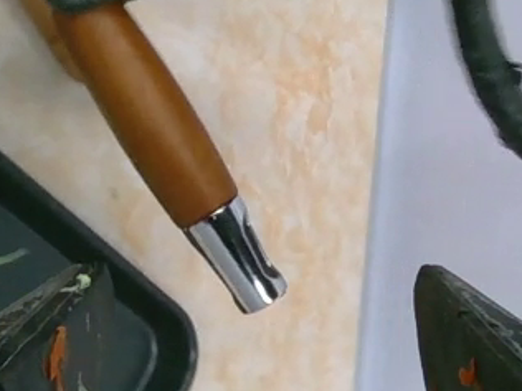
- Rotate the picture 90 degrees anticlockwise: which edge, bottom or top, is the brown wooden handle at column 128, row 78 now closer to?
- Bottom.
- If this image were displayed mirrored, would the brown wooden handle show up on the left or right half?
- Right.
